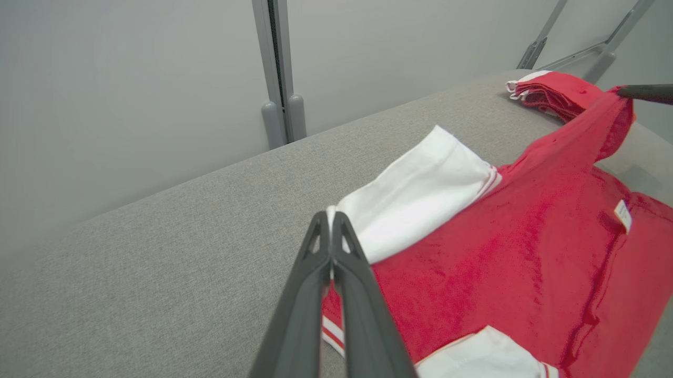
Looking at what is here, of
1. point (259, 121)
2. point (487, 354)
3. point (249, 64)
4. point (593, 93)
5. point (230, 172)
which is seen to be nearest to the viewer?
point (487, 354)

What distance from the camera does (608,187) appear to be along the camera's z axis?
0.308 m

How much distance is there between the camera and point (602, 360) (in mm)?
189

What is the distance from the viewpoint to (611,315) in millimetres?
209

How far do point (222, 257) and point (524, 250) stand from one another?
0.303 metres

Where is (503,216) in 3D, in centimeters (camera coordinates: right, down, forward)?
(17.9, 1.8, 27.3)

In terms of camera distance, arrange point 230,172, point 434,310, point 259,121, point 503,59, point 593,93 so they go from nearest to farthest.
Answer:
point 434,310 < point 230,172 < point 593,93 < point 259,121 < point 503,59

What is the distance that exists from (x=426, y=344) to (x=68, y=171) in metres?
0.708

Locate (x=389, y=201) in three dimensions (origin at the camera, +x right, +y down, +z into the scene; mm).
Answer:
(29, 1, 146)

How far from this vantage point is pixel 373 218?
14.3 cm

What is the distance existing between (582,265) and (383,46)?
2.104 feet

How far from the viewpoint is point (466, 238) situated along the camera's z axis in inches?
10.19

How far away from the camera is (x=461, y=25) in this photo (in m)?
0.729

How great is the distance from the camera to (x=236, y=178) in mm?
328

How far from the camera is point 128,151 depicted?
53.7cm

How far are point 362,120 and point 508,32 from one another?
31.77 inches

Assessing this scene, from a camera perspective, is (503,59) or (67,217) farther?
(503,59)

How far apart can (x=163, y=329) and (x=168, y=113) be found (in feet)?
1.553

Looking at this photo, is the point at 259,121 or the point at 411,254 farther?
the point at 259,121

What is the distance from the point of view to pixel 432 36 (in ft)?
2.348

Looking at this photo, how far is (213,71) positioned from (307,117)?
0.891ft

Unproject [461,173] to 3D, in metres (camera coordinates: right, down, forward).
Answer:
(0.078, -0.017, 0.160)
